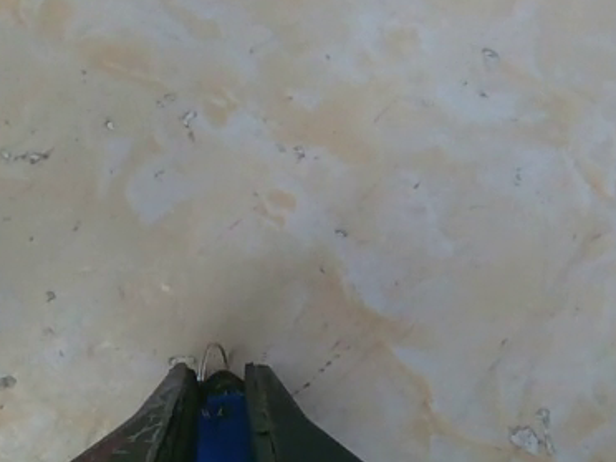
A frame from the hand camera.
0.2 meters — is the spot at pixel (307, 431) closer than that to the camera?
yes

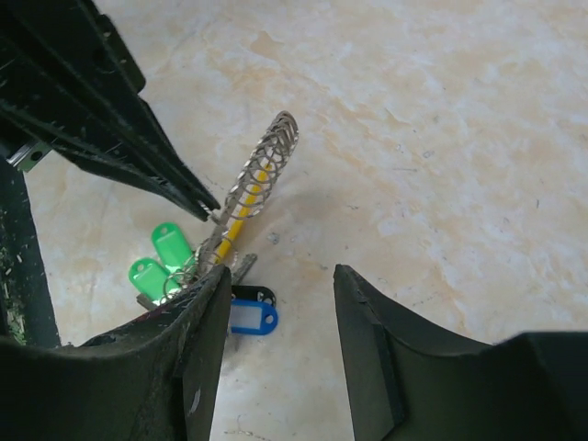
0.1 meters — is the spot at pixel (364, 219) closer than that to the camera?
no

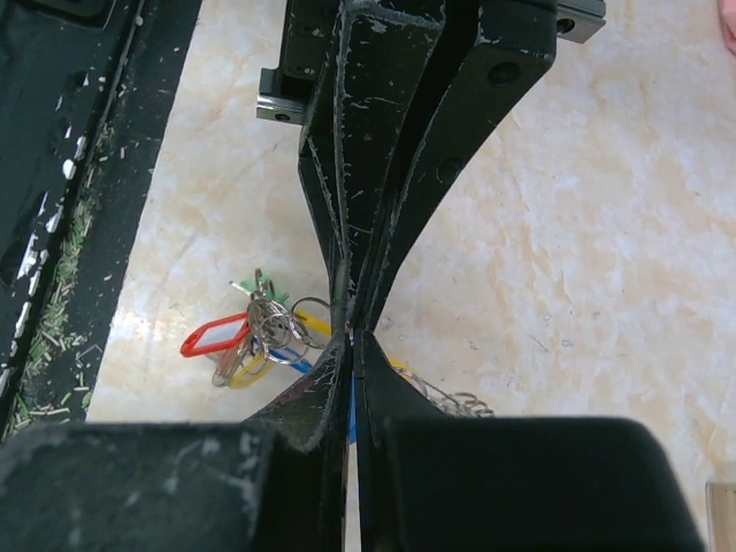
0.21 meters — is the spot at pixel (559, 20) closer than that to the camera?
yes

